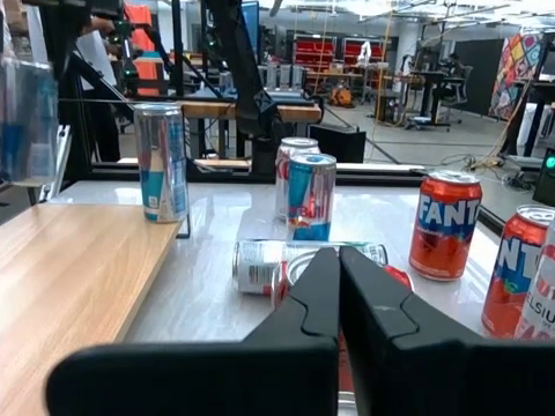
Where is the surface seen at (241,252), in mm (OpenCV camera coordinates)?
(-36, 45, 381)

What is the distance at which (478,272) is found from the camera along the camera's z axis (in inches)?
17.77

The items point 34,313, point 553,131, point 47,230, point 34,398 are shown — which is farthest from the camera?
point 553,131

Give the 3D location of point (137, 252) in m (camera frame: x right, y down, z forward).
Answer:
(-0.133, 0.042, 0.367)

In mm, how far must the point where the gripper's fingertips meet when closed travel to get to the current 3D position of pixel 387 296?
35

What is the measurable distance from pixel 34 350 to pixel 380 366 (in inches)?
10.04

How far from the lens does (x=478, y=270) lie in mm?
455

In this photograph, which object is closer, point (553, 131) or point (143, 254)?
point (143, 254)

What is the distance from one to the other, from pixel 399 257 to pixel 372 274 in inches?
16.88

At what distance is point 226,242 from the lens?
0.519 meters

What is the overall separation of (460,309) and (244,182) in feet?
1.702

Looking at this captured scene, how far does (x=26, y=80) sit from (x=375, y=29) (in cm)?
447.5

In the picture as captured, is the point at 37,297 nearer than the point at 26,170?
Yes

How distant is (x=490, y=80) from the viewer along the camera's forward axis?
4.026 meters

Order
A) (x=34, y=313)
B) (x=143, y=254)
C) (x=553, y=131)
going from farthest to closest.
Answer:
(x=553, y=131) > (x=143, y=254) > (x=34, y=313)

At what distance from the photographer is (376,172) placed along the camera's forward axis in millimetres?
858

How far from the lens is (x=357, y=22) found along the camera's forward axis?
419.0 centimetres

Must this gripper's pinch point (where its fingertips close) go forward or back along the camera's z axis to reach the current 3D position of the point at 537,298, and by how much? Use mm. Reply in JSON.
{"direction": "forward", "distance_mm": 118}

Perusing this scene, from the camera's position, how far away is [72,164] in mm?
735

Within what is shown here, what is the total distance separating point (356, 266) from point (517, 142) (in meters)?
4.422

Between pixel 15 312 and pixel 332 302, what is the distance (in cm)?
29.3

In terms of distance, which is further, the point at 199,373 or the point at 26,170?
the point at 26,170

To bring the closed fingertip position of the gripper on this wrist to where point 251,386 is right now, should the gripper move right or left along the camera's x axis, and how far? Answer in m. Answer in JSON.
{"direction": "left", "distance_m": 0.019}

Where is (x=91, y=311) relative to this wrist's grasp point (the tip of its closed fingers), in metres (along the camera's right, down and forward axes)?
(-0.152, 0.057, 0.174)

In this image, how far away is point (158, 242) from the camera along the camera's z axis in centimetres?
38.8

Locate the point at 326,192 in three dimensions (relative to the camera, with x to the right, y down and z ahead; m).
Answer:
(0.056, -0.018, 0.427)

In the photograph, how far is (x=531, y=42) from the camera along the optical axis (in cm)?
350.0
